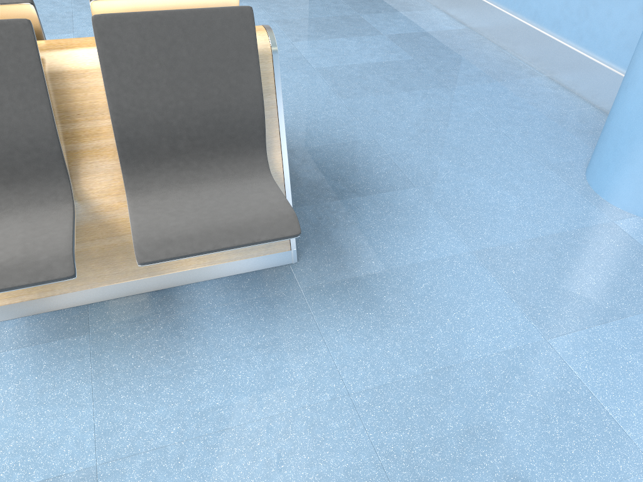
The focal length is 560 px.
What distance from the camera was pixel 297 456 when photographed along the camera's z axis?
1.55 m

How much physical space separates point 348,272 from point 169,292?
26.5 inches

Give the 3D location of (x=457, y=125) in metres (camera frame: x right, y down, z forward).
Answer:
(0.77, -0.66, 3.16)

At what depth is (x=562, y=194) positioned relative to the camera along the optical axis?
265 centimetres

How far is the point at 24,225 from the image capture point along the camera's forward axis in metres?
1.67

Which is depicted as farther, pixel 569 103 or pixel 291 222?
pixel 569 103

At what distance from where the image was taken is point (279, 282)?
6.86 ft

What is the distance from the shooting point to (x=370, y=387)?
1.74 meters

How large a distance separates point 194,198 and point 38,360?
71cm

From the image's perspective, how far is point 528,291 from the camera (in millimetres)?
2116

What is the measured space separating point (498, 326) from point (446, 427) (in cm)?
48

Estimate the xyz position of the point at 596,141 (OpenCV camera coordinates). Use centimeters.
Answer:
(152, -55, 308)

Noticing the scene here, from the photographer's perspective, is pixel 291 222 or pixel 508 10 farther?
pixel 508 10

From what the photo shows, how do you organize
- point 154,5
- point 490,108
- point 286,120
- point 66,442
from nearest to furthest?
1. point 66,442
2. point 154,5
3. point 286,120
4. point 490,108

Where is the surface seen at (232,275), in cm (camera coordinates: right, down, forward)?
(-34, 13, 211)

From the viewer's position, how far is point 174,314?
194 cm

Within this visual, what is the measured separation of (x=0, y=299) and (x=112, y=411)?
594 mm

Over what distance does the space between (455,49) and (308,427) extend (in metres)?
3.31

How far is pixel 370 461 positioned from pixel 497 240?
3.88ft

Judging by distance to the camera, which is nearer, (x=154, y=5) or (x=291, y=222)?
(x=291, y=222)

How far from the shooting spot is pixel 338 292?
2062mm

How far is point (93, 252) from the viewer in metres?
1.91

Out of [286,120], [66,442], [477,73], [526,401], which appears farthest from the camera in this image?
[477,73]
